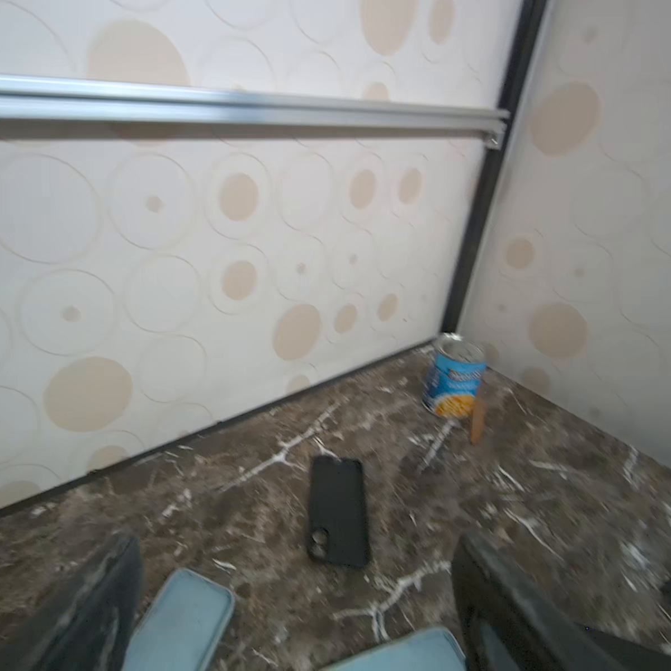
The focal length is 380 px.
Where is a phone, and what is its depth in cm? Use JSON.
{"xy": [336, 543], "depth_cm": 43.8}
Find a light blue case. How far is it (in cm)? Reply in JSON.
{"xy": [175, 637], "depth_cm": 35.5}
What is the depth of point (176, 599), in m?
0.381
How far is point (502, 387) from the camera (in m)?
0.718
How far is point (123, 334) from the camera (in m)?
0.492
